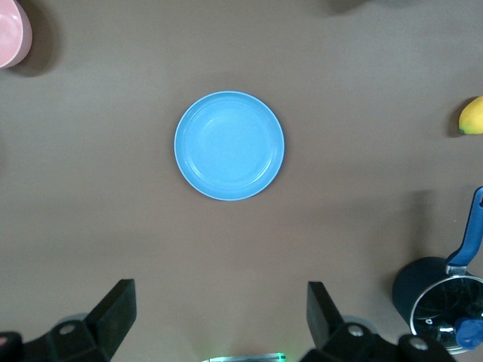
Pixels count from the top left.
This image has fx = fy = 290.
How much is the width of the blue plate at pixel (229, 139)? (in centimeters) 20.1 cm
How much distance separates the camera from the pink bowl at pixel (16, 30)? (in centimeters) 49.7 cm
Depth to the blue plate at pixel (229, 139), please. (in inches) 21.4 in
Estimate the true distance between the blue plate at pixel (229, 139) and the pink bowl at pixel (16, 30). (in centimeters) 40.7 cm
